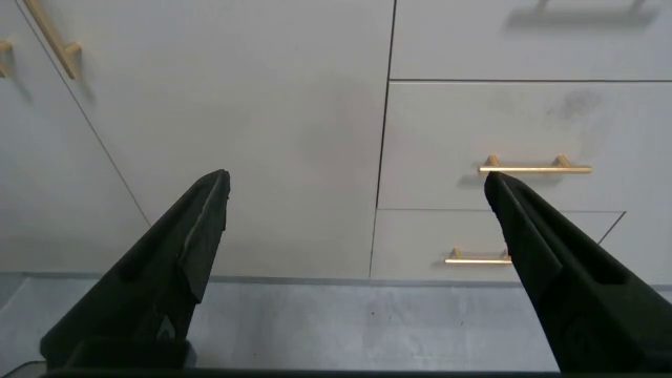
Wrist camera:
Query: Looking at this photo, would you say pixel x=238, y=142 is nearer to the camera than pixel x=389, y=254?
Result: yes
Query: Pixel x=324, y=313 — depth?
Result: 72.8 cm
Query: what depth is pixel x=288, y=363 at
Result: 68.2 cm
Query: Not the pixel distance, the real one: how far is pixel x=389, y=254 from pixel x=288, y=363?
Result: 31.7 cm
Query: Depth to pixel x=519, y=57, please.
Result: 34.3 cm
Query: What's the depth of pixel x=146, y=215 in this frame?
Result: 53.6 cm
